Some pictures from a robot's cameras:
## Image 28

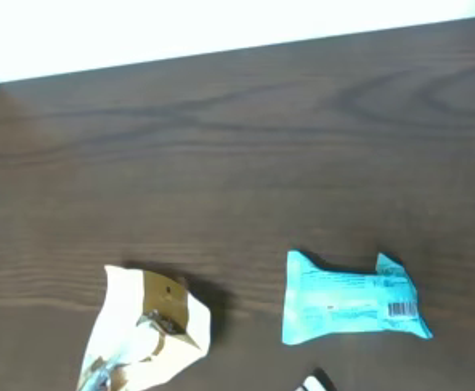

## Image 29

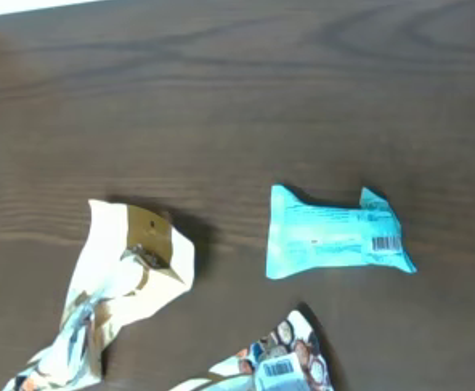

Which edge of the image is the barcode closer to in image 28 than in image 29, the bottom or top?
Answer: bottom
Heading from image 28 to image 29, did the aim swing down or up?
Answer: down
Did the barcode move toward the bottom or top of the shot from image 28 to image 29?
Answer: top
